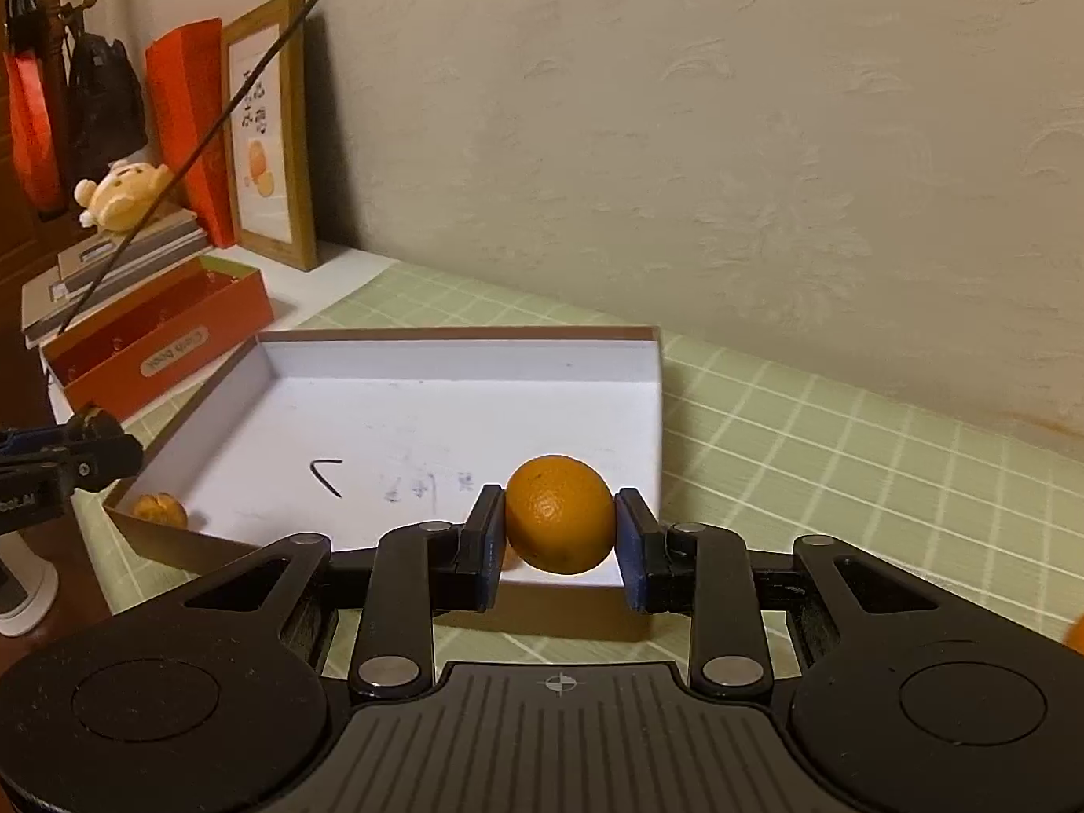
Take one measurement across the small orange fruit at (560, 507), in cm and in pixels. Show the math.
True size ~ 2.7 cm
Edge pixels: (560, 455), (560, 573)
Apparent size = 573 - 455 = 118 px
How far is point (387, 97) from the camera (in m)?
0.555
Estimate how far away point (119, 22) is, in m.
1.015
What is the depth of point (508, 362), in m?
0.409
